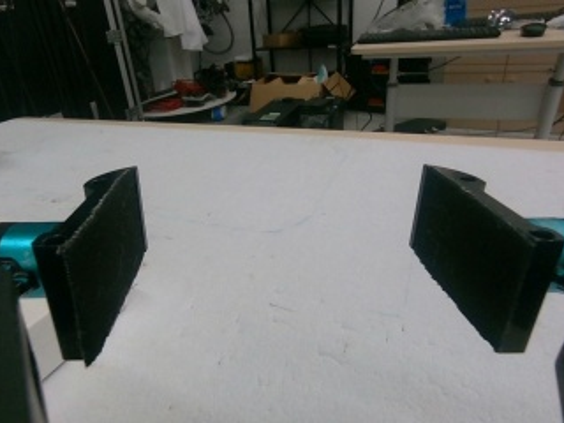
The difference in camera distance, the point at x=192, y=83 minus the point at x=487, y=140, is 2555 mm.
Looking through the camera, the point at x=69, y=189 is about 348 mm away.
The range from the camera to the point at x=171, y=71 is 2884 mm.
